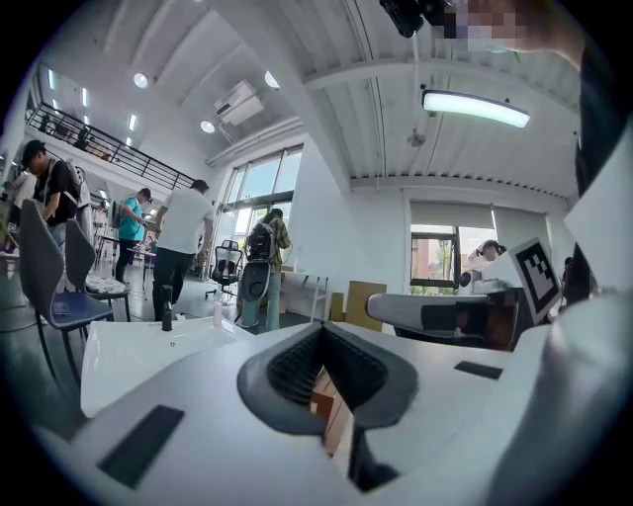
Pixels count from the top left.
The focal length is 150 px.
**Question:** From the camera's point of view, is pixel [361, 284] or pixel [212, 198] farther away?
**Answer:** pixel [212, 198]

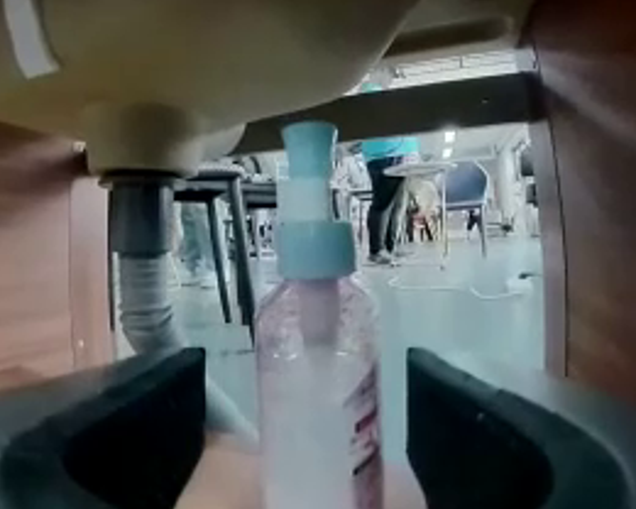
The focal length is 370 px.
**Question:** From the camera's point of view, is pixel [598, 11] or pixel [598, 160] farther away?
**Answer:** pixel [598, 160]

